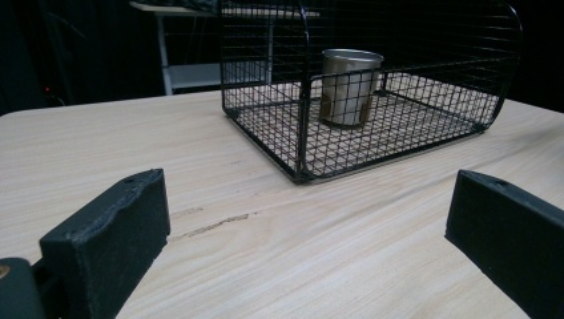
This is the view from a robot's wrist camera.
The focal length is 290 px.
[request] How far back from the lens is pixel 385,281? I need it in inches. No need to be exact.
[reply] About 7 inches
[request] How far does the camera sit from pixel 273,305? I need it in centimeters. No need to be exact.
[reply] About 16 centimeters
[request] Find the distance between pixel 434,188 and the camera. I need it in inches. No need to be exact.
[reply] About 11 inches
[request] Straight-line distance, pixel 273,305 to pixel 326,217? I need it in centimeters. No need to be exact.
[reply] About 9 centimeters
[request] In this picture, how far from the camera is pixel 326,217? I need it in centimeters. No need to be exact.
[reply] About 23 centimeters
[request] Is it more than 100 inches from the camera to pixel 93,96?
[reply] No
